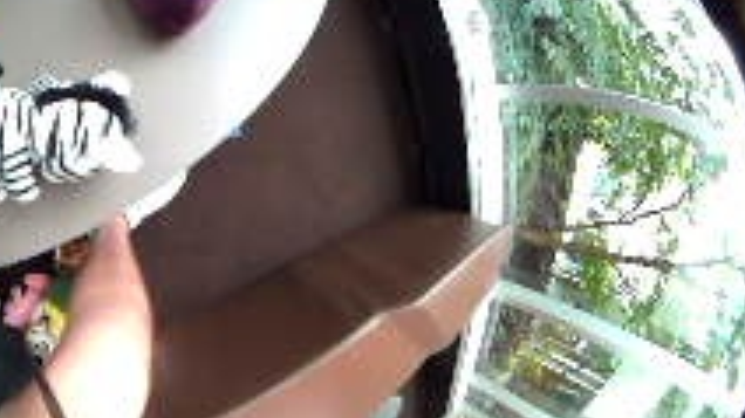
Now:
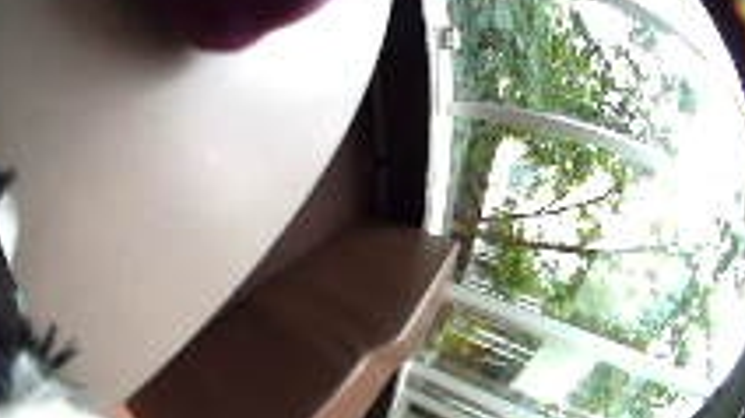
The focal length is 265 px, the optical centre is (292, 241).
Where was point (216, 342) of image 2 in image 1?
[251, 296]
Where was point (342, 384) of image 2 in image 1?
[348, 337]
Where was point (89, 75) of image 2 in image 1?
[132, 61]
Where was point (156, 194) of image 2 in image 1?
[158, 107]
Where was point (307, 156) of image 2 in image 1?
[250, 94]
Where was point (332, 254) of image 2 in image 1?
[372, 234]
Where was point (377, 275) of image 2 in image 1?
[411, 252]
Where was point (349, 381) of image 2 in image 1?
[357, 335]
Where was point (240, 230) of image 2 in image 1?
[204, 130]
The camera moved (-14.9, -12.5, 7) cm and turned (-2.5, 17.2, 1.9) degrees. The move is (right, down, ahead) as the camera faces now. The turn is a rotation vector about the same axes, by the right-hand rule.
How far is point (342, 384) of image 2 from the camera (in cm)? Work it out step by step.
Same point in image 1: (348, 337)
Lens distortion: too large to triangulate
Depth ~ 52.8 cm
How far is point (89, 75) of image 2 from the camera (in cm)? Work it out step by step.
Same point in image 1: (132, 61)
Lens distortion: too large to triangulate
Depth ~ 7.6 cm
